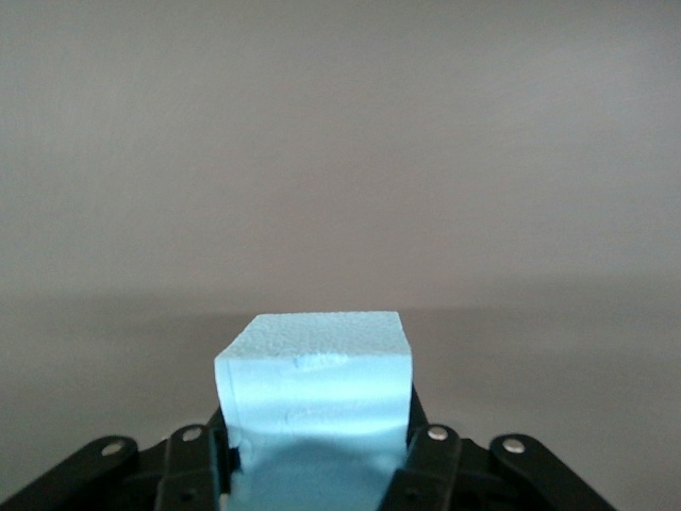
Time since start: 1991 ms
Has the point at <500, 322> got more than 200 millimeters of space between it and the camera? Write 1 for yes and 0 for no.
1
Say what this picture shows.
A black two-fingered gripper is holding a light blue block in front of a plain grey background.
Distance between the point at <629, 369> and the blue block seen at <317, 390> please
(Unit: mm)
~288 millimeters
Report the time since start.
The time since start is 1991 ms.
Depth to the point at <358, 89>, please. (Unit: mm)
~271 millimeters
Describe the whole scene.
A pale blue block with a rough, foam-like top is held between two black gripper fingers at the bottom of the view. Light falls across its front face, with a shadow on the lower part. Behind it is a plain greyish background with nothing else on it.
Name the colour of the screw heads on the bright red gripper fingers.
Silver, but the fingers are black.
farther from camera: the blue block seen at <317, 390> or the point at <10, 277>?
the point at <10, 277>
